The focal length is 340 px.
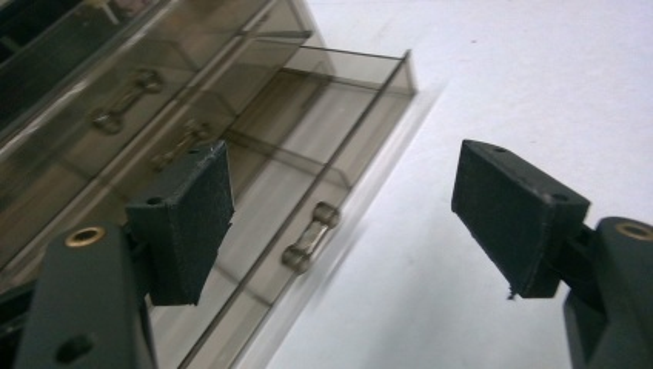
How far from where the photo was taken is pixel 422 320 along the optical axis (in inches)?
5.22

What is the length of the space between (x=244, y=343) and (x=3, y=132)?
0.127 metres

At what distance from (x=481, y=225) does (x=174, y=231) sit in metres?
0.081

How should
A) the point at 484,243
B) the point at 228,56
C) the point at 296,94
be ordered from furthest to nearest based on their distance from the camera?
the point at 296,94, the point at 228,56, the point at 484,243

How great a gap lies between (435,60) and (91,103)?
0.191 m

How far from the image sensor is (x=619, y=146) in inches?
5.57

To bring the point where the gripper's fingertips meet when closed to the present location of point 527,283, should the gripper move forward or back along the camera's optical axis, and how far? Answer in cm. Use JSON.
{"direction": "back", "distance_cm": 2.9}

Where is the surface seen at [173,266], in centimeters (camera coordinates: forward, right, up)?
(7.5, -3.5, -1.9)

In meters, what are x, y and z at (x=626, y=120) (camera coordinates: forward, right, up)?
(0.147, 0.133, 0.029)

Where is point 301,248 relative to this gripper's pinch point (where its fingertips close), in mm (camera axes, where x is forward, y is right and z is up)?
(45, -16, -34)

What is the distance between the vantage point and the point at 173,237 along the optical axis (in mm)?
73

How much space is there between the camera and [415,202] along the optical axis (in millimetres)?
163

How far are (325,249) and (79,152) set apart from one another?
0.117 meters

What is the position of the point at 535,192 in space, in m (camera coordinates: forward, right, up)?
(0.076, 0.047, -0.002)

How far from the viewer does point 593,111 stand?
0.509ft

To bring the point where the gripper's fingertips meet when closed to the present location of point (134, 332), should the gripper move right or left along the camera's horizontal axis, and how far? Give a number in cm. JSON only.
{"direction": "left", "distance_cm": 3.3}

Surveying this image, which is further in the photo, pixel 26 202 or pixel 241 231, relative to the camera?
pixel 241 231

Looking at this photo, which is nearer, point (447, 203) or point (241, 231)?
point (447, 203)

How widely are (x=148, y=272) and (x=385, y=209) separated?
0.116 metres

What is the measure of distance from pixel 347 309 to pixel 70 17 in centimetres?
25.7

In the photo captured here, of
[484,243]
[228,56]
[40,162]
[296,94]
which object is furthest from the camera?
[296,94]

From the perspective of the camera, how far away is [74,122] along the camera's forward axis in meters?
0.136

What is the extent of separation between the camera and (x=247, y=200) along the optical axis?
20.7 centimetres

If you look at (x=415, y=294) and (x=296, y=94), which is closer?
(x=415, y=294)

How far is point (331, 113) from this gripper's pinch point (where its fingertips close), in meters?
0.124

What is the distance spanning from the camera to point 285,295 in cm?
16.1

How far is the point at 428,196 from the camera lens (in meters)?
0.162
